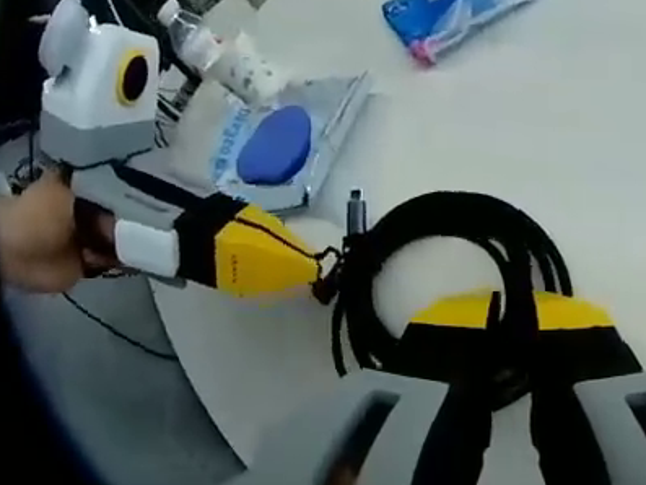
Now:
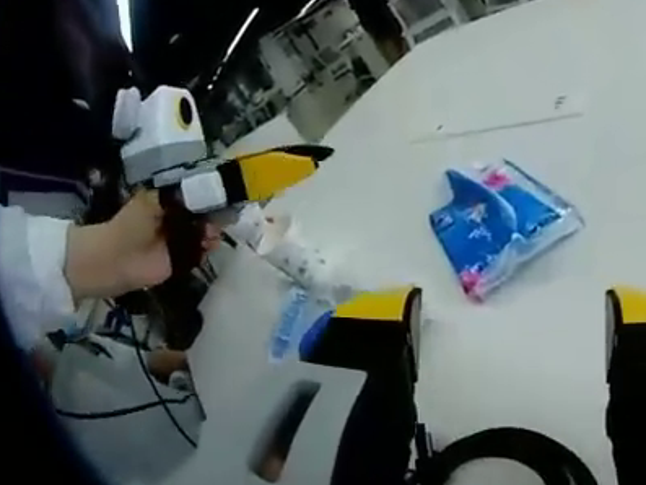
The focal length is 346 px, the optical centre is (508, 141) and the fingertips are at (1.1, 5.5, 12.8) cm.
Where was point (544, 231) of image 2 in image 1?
out of view
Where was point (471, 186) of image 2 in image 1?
out of view
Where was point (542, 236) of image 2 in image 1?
out of view
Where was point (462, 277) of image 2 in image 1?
[412, 47]
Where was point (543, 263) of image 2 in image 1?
[498, 29]
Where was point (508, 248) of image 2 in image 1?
out of view
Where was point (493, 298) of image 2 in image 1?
[444, 61]
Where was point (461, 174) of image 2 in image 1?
out of view
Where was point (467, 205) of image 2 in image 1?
out of view
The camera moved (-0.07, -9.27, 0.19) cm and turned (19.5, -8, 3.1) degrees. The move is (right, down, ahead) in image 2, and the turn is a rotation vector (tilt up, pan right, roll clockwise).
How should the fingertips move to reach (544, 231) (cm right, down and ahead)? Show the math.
Match in image 1: out of view, so can't triangulate
Depth by eye: about 25.0 cm
Right of the camera: about 2.7 cm
Down from the camera: about 6.7 cm
From the fingertips = (right, down, depth) - fingertips = (2.7, 6.7, 25.0) - (1.1, 5.5, 12.8) = (1.6, 1.2, 12.2) cm
Would the fingertips close on that exact spot? no
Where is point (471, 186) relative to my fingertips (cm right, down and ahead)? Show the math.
Match in image 1: out of view, so can't triangulate
Depth by eye: about 31.7 cm
Right of the camera = (x - centre x) * depth / focal length = (471 - 508) * 31.7 / 346 = -3.4 cm
Down from the camera = (y - centre y) * depth / focal length = (186 - 141) * 31.7 / 346 = 4.1 cm
From the fingertips = (right, down, depth) - fingertips = (-3.4, 4.1, 31.7) - (1.1, 5.5, 12.8) = (-4.5, -1.4, 18.9) cm
Would the fingertips close on that exact spot? no
